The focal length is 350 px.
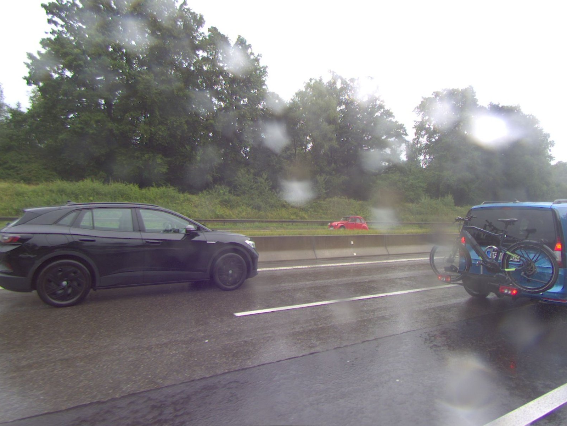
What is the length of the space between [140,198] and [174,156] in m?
9.73

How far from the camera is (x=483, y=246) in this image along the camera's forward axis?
532 cm

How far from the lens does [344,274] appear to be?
498 inches

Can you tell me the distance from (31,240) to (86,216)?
80cm

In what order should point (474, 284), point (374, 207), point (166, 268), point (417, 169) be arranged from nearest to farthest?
1. point (474, 284)
2. point (166, 268)
3. point (374, 207)
4. point (417, 169)

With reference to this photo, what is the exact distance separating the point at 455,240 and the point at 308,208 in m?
38.7

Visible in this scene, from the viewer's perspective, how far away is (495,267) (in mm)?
5024

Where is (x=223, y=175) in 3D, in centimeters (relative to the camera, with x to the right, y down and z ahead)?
(-852, -509, 4999)

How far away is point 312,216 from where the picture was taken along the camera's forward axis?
43568 mm

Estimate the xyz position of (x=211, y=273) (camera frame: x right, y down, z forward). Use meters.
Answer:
(-1.37, 1.10, 6.64)

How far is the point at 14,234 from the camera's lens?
5.13 meters

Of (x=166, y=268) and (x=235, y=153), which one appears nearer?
(x=166, y=268)

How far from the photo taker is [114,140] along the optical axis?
132ft

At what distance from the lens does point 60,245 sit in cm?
536

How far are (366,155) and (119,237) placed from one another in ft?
174

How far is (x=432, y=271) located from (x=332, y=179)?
169ft

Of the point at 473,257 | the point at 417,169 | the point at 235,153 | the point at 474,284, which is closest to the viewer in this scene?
the point at 474,284

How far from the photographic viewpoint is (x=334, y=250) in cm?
1235

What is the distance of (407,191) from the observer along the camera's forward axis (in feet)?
220

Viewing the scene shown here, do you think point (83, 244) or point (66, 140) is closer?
point (83, 244)

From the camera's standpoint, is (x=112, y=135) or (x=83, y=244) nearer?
(x=83, y=244)

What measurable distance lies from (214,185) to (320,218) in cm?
1667

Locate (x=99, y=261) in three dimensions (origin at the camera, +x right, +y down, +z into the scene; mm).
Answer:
(-2989, 764, 5673)
